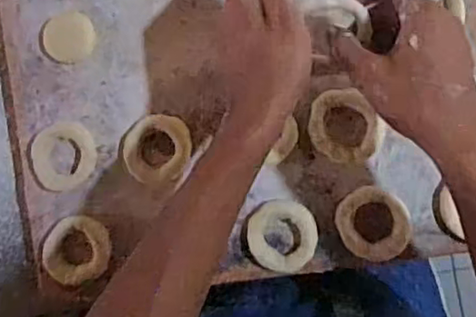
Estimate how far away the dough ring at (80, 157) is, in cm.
53.6
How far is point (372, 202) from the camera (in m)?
0.489
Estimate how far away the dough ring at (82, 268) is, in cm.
52.6
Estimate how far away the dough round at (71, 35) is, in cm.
53.4
